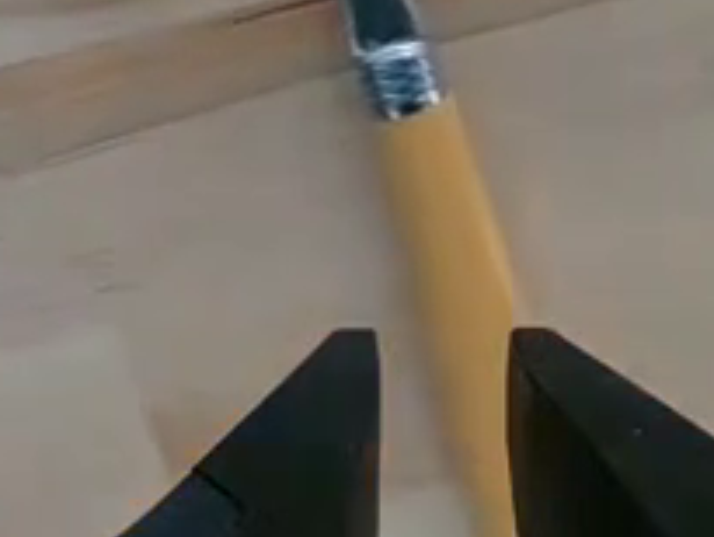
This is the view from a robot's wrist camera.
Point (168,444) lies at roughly 20.1 cm from the camera.
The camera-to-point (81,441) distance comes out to 19.9 cm.
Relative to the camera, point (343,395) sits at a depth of 8.9 cm.
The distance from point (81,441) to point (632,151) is 10.6 cm.
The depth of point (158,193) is 18.1 cm.
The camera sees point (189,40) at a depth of 17.0 cm.
